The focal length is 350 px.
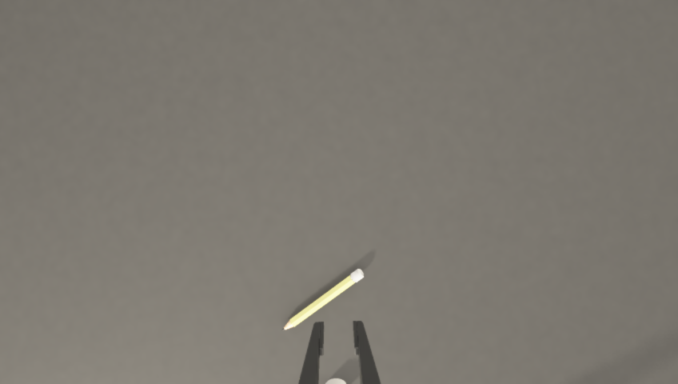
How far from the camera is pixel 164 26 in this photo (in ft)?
0.84

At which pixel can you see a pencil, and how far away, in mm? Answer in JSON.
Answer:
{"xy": [325, 298], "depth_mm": 346}

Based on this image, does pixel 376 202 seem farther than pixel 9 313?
No

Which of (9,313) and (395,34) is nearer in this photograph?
(395,34)

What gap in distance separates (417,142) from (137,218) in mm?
256

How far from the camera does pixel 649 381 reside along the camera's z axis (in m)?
0.41

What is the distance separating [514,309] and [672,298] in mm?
157

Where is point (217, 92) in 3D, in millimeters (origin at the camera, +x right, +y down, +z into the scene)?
(-95, -78, 276)

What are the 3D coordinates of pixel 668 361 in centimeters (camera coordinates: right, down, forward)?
(36.5, 18.7, 39.3)

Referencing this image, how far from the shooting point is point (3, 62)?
0.27m

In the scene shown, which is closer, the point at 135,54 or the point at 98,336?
the point at 135,54

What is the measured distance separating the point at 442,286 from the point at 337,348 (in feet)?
0.43

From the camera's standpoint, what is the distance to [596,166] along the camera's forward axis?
0.30 meters

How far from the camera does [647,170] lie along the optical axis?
0.995 ft

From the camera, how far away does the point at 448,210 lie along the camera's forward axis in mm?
318

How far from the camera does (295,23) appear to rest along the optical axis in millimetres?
257

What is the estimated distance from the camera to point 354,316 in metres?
0.37

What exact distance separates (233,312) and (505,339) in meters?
0.29
